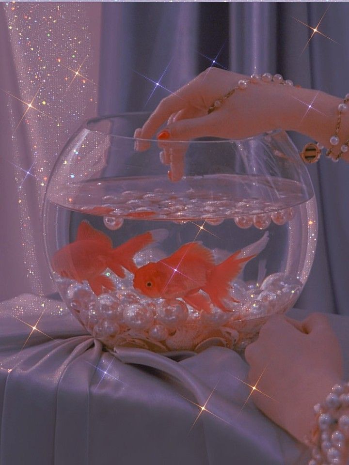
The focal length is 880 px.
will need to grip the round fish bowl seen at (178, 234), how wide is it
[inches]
around 10 inches

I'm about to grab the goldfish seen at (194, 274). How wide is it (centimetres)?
around 6 centimetres

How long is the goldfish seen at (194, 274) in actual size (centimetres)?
around 13 centimetres

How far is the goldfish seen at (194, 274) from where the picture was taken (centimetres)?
around 83 centimetres

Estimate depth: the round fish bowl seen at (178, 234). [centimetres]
around 83 centimetres

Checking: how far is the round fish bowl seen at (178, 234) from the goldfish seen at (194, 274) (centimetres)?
around 4 centimetres

